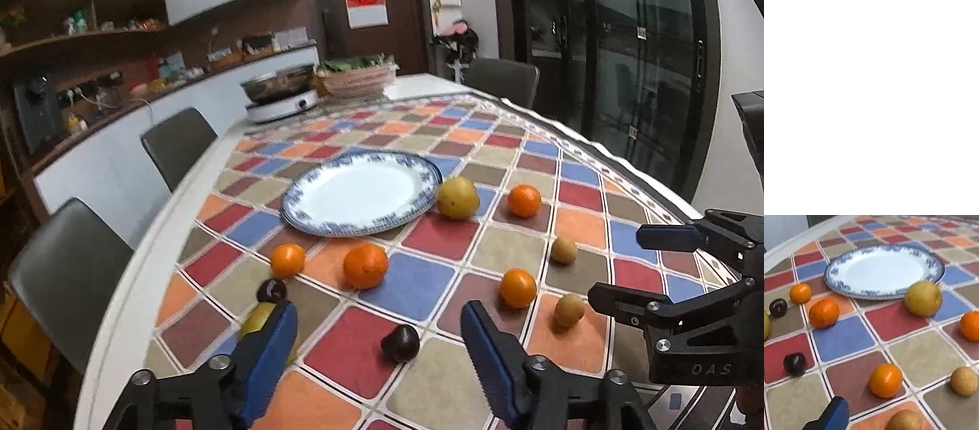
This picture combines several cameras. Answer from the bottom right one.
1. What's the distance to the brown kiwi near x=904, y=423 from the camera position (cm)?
16.2
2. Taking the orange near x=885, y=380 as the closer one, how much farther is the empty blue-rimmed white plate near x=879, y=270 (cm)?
21.0
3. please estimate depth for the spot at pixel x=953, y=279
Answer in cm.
37.2
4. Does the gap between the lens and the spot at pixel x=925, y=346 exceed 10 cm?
Yes.
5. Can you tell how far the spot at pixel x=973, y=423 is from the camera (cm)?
17.2
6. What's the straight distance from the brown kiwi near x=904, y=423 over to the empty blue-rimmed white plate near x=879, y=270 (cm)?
30.0
